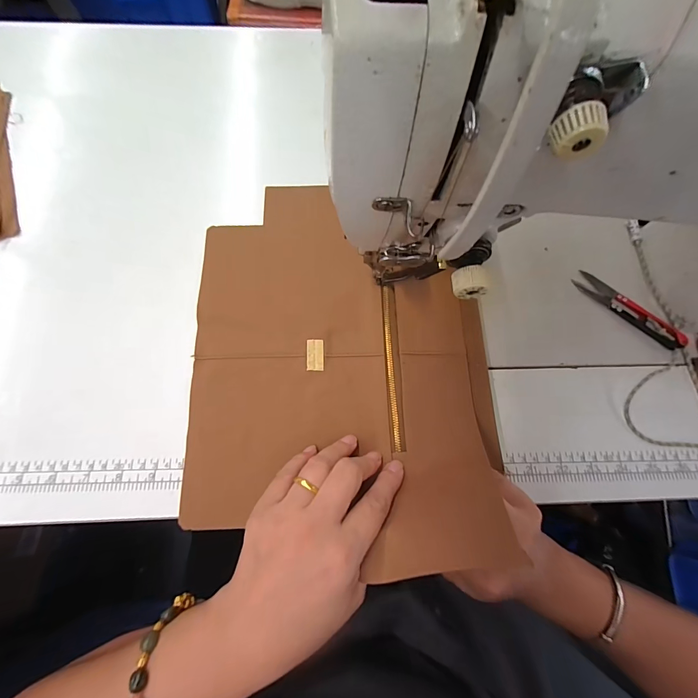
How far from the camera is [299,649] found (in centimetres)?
19.7

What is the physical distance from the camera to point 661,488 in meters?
0.277

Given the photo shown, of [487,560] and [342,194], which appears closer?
[342,194]

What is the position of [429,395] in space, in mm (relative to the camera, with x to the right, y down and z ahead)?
(69, 40, 290)

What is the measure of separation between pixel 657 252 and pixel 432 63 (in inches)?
13.05

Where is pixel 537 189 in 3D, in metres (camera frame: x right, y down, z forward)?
(0.086, -0.072, 0.153)

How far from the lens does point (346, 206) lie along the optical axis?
16.7 cm

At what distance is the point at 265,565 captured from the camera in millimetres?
205

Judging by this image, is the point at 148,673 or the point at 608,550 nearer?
the point at 148,673

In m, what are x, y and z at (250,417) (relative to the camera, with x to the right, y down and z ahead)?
(-0.082, 0.057, 0.280)

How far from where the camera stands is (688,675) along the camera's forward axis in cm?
24.5

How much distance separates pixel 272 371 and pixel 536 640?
0.447 meters

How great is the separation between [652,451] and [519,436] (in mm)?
111

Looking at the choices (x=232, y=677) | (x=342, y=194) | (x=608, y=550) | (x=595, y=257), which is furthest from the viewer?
(x=608, y=550)

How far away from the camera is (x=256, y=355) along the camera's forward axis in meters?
0.296

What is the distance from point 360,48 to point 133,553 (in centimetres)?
114.1

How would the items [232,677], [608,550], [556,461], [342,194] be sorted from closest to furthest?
[342,194] < [232,677] < [556,461] < [608,550]

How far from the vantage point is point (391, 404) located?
0.289 metres

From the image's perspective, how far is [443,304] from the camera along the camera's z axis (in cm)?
31.1

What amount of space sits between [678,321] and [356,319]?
0.966ft

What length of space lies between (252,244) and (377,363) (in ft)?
0.553

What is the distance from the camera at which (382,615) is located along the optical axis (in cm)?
33.8

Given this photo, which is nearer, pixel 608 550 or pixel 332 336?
pixel 332 336
